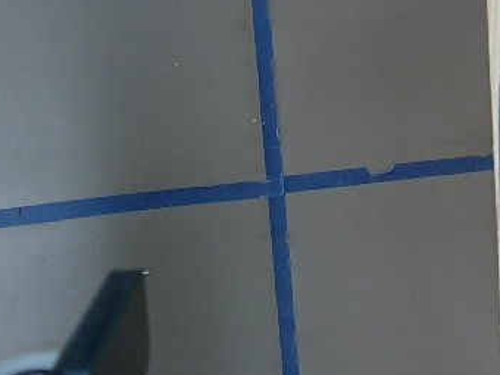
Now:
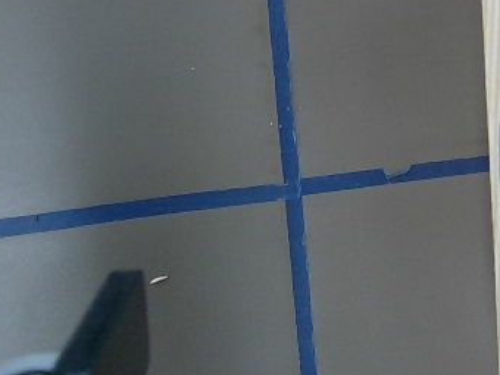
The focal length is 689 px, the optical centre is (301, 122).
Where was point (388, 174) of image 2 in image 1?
[372, 173]
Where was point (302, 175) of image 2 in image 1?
[285, 173]
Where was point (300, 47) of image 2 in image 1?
[284, 45]
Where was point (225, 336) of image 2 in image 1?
[207, 332]
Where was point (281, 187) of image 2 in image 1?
[264, 184]
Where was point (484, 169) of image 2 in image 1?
[470, 169]
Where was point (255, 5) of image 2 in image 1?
[239, 2]
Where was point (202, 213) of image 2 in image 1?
[184, 209]
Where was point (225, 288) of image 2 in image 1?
[207, 285]
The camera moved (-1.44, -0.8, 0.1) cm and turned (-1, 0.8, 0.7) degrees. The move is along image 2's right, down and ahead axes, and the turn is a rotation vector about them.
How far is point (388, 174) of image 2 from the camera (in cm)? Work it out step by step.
In image 1: (372, 173)
Lens distortion: small
With the camera's turn undone = (372, 173) rotated by (1, -0.8, -0.7) degrees = (363, 160)
Disparity in x = 363 - 388 = -25 px
Pixels from centre = 363 - 301 = 62 px
Depth = (focal length · move right - pixels from centre · move ahead) / disparity = (689 · (-1.44) - 62 · 0.1) / (-25) = (-992.16 - 6.2) / (-25) = -998.36 / (-25) = 39.9 cm
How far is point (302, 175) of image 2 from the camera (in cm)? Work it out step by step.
In image 1: (285, 173)
Lens distortion: small
With the camera's turn undone = (285, 173) rotated by (1, -0.8, -0.7) degrees = (276, 161)
Disparity in x = 276 - 302 = -26 px
Pixels from centre = 276 - 301 = -25 px
Depth = (focal length · move right - pixels from centre · move ahead) / disparity = (689 · (-1.44) - (-25) · 0.1) / (-26) = (-992.16 - (-2.5)) / (-26) = -989.66 / (-26) = 38.1 cm
